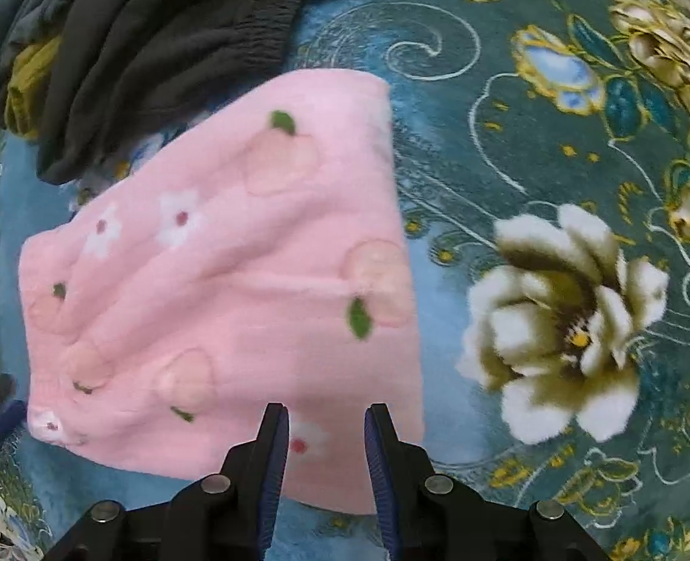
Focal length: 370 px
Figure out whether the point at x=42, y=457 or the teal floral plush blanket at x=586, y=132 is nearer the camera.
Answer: teal floral plush blanket at x=586, y=132
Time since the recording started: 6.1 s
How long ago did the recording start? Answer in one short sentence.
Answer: The recording started 6.1 seconds ago.
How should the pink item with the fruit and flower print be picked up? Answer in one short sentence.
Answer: Pinch it gently by an edge and lift slowly so it doesn't bunch up.
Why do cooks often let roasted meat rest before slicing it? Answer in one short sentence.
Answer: Resting helps the meat keep its juices when it is cut.
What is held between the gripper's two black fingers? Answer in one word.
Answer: Nothing
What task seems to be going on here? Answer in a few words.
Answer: Folding or sorting laundry
